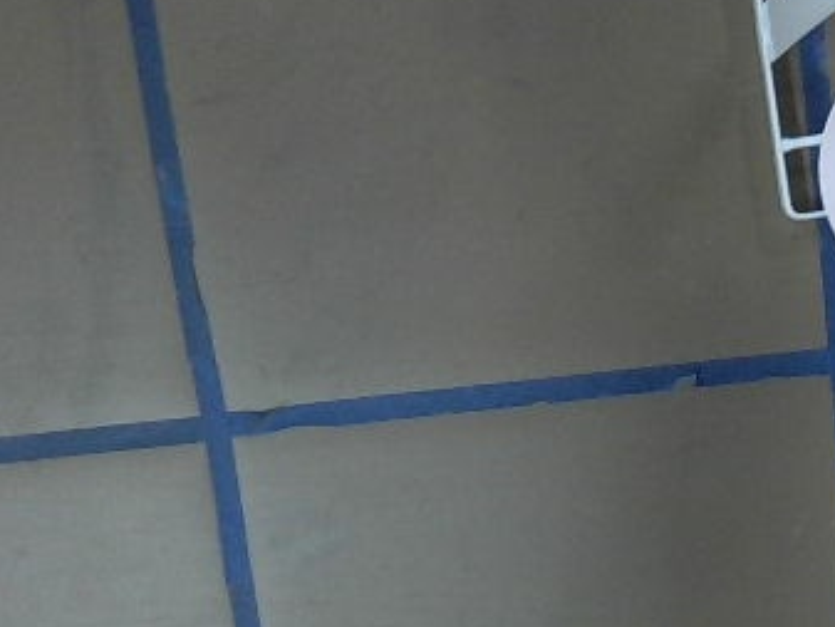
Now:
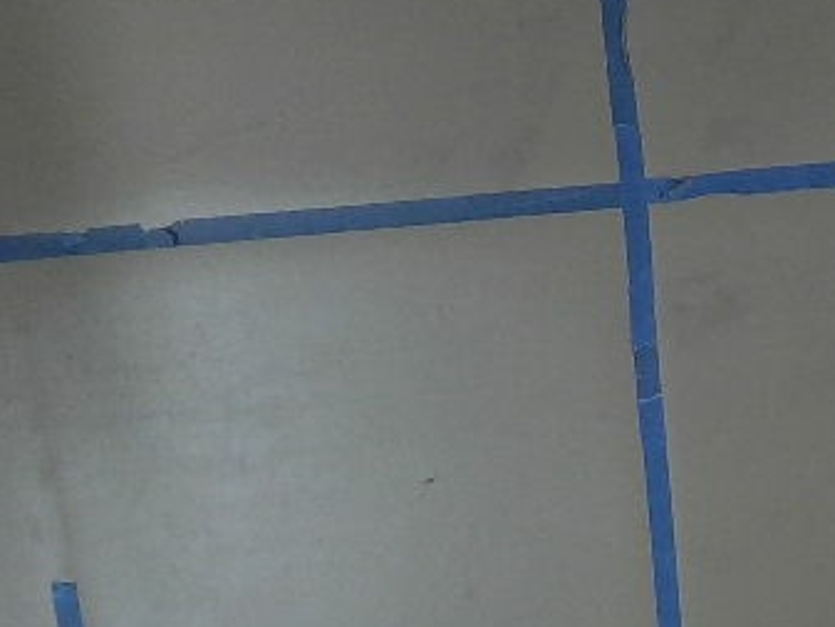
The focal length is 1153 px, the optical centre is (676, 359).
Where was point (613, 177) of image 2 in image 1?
[192, 411]
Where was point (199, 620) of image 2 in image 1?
out of view
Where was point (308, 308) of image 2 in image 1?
out of view
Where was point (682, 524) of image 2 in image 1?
out of view
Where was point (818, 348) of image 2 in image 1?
[427, 584]
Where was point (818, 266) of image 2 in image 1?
[420, 499]
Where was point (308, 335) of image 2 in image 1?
out of view
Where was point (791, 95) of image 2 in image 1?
[377, 324]
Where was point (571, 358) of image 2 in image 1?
[160, 599]
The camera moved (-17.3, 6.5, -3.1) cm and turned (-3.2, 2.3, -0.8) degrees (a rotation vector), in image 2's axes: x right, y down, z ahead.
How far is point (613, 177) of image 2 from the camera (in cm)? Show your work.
In image 1: (192, 411)
Lens distortion: small
With the camera's turn undone = (192, 411) rotated by (3.2, -2.3, 0.8) degrees = (137, 340)
Disparity in x = 137 - 613 = -476 px
Pixels from centre = 137 - 676 = -539 px
Depth = (focal length * move right - pixels from centre * move ahead) / disparity = (1153 * (-17.3) - (-539) * (-3.1)) / (-476) = (-19946.9 - 1670.9) / (-476) = -21617.8 / (-476) = 45.4 cm
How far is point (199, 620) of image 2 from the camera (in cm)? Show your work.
In image 1: out of view, so can't triangulate
Estimated depth ≈ 47.8 cm
